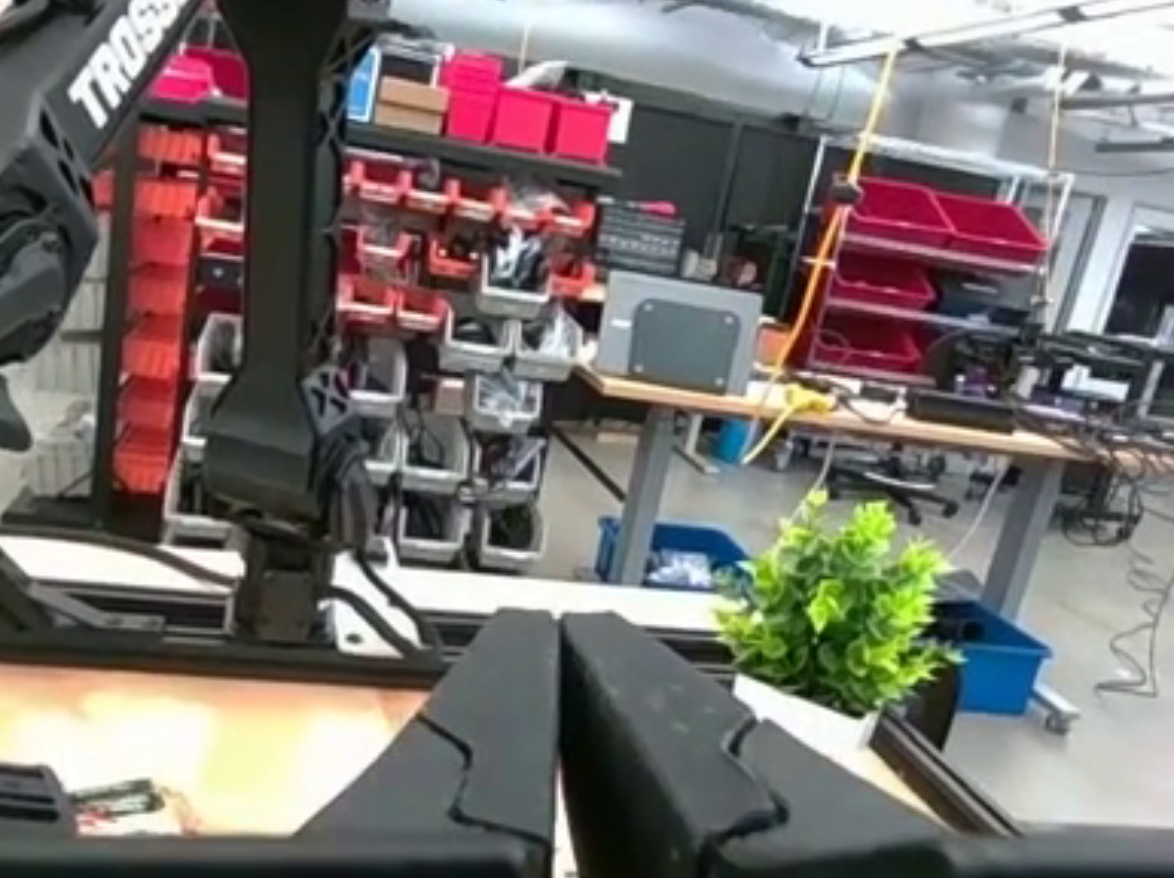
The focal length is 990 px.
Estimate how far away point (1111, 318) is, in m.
4.393
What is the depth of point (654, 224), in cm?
340.7
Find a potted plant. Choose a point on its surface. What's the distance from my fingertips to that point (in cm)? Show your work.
Where the fingertips would meet: at (552, 629), depth ≈ 10.9 cm
Potted plant: at (827, 611), depth ≈ 46.6 cm
Forward = object depth - fingertip depth = 46.6 - 10.9 = 35.7 cm
Right of the fingertips ≈ 16.6 cm
Down from the fingertips ≈ 5.3 cm
Total distance = √(forward² + right² + down²) = √(35.7² + 16.6² + 5.3²) = 39.7 cm
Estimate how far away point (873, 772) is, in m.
0.564
